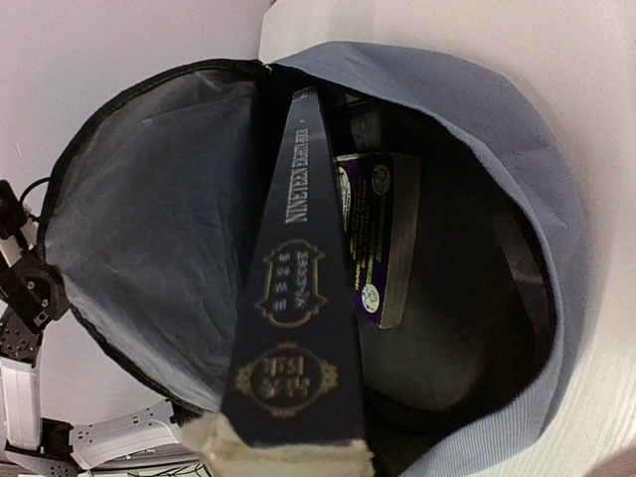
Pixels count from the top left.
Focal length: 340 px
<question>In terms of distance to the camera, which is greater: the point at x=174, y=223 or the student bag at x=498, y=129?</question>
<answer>the point at x=174, y=223</answer>
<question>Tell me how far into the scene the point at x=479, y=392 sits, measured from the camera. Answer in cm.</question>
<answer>18.9 centimeters</answer>
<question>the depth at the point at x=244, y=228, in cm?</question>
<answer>24.4 centimeters</answer>
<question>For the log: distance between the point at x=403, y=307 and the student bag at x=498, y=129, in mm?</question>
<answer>142 millimeters</answer>
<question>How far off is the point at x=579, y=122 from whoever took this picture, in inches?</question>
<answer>5.7 inches</answer>
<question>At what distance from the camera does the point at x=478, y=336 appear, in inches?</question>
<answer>7.6 inches</answer>
